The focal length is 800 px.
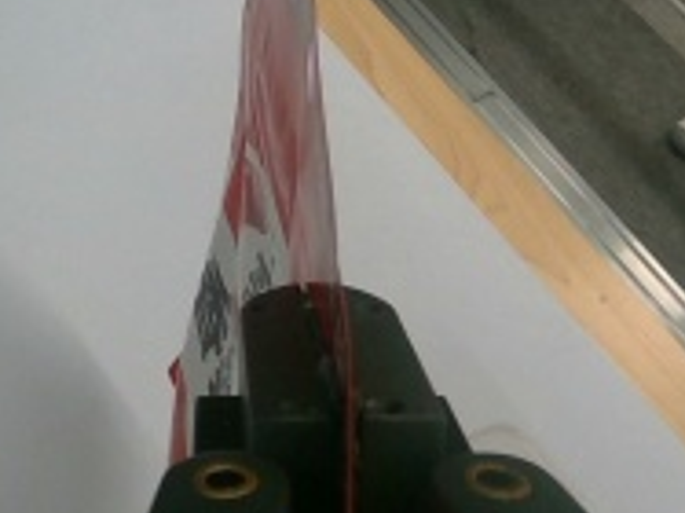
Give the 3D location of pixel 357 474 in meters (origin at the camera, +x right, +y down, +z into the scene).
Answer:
(0.001, 0.022, 0.079)

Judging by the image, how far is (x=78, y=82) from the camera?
0.41 metres

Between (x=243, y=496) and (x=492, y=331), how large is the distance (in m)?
0.36

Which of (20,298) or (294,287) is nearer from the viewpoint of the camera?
(294,287)

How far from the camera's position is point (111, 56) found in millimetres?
426

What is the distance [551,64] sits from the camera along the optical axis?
1.50m

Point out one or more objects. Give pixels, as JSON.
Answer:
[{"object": "thin pouch", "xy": [287, 144]}]

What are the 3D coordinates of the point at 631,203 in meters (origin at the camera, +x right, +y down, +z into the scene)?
(0.481, -0.086, 1.415)

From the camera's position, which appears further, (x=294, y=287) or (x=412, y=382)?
(x=294, y=287)

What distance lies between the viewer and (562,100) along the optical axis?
1.47 metres

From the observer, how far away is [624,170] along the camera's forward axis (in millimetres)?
1443

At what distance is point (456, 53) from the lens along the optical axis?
1.44 metres

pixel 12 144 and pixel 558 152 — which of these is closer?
pixel 12 144

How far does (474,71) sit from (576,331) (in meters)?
1.06

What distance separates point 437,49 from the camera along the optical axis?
1.43m

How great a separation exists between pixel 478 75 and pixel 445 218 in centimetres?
104.6

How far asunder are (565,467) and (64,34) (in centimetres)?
34.4

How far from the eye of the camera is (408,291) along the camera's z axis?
1.371ft
